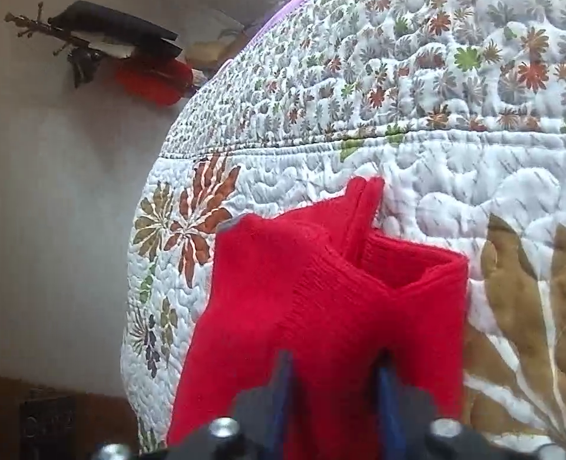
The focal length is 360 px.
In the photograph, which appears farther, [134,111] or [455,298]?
[134,111]

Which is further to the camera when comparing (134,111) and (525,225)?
(134,111)

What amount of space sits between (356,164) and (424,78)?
0.067 metres

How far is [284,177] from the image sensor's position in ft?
0.968

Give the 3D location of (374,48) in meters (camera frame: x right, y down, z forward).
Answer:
(0.056, -0.122, 0.213)

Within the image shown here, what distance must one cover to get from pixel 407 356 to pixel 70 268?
2476 millimetres

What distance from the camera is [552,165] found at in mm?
103

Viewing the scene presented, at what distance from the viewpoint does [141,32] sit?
1636 mm

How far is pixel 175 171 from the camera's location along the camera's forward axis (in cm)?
60.1

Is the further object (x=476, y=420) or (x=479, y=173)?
(x=479, y=173)

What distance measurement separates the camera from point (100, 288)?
2.237 m

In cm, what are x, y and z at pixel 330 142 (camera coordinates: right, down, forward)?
(3.1, -6.1, 24.5)

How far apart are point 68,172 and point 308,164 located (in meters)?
2.254

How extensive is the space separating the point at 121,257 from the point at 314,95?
237.0 centimetres

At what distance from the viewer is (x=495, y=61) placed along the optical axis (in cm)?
13.1

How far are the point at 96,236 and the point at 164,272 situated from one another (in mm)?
2000

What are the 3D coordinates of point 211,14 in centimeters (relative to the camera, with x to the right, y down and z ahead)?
(-58.4, -162.3, 233.4)

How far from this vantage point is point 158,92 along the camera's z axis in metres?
2.065

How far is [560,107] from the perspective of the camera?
10.2 centimetres

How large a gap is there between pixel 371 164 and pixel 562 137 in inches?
4.32

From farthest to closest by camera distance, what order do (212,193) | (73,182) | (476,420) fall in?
(73,182) → (212,193) → (476,420)

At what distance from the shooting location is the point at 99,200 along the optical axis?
7.143 ft

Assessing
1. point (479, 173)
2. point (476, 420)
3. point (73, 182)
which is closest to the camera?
point (476, 420)
